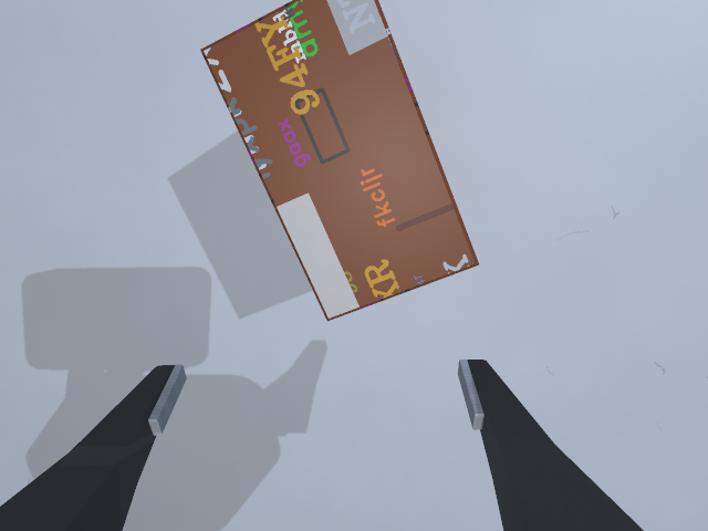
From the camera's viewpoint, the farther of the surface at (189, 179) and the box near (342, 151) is the surface at (189, 179).
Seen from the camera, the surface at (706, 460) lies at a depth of 20.7 cm.
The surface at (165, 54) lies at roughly 18.6 cm from the camera.
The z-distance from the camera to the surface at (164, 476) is 24.1 cm.
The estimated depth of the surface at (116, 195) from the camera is 20.4 cm.
